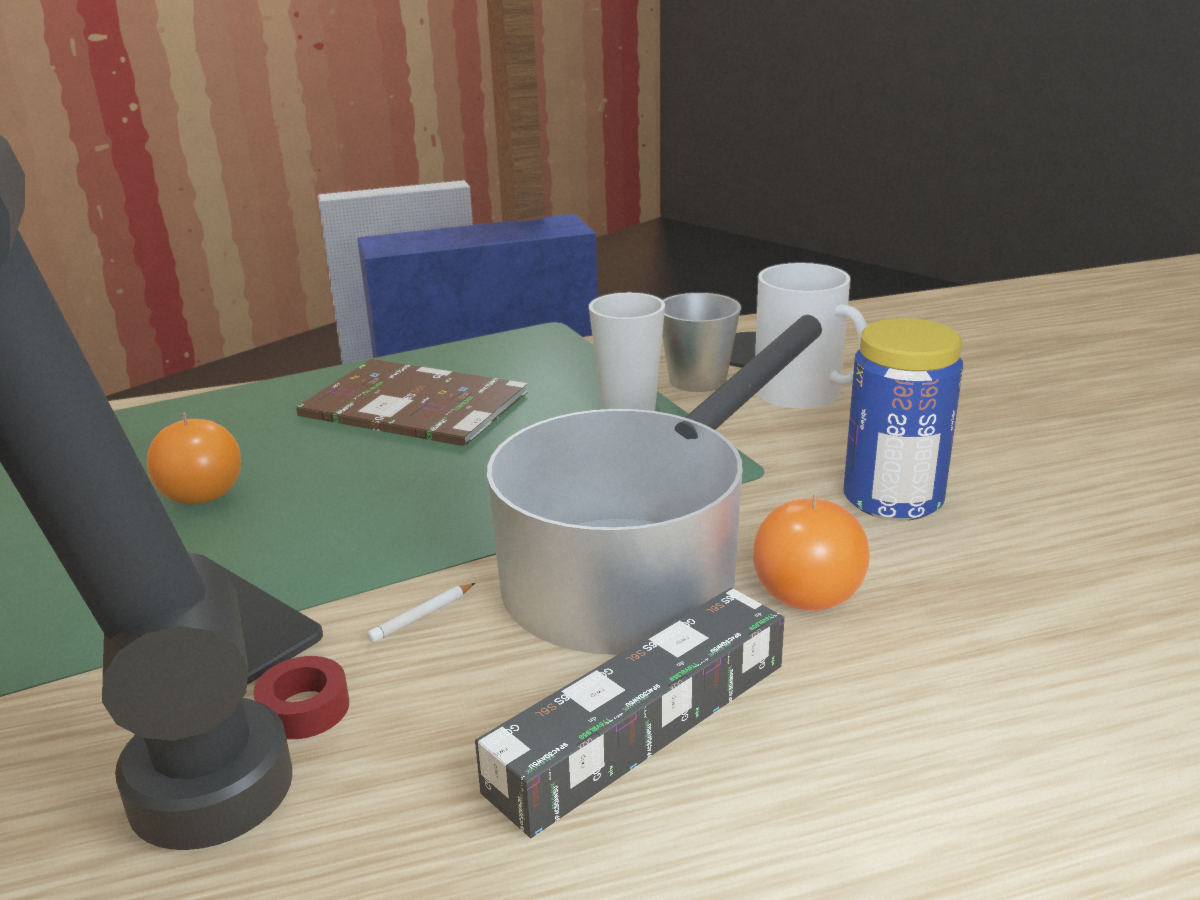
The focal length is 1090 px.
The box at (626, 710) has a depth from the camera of 23.4 inches.
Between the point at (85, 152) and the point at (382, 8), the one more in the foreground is the point at (85, 152).
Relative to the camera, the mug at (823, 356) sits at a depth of 39.3 inches.
